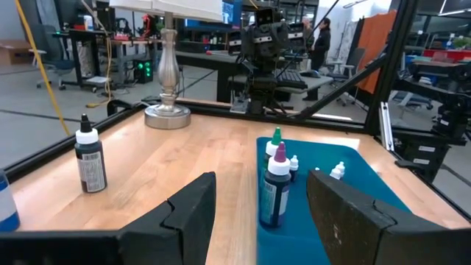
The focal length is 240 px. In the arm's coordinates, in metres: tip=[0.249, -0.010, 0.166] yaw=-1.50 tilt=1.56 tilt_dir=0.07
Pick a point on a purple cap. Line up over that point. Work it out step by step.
Purple cap: at (280, 154)
Spot straight below the gripper: below the picture
Offset right in the picture ≈ 0.050 m
Offset up in the picture ≈ 0.182 m
Picture right, in the arm's axes = (cos(yaw), sin(yaw)) = (cos(-1.50), sin(-1.50)) = (0.071, -0.997)
Picture up, in the arm's axes = (-sin(yaw), cos(yaw)) = (0.997, 0.071)
Move = offset right · picture right + offset up · picture up = 0.050 · (0.071, -0.997) + 0.182 · (0.997, 0.071) = (0.185, -0.037) m
Goal = tip + move = (0.249, -0.010) + (0.185, -0.037) = (0.434, -0.047) m
Length of the move = √(0.185² + (-0.037)²) = 0.189 m
Lined up before moving (within 0.02 m)? 0.189 ≥ 0.02, so no
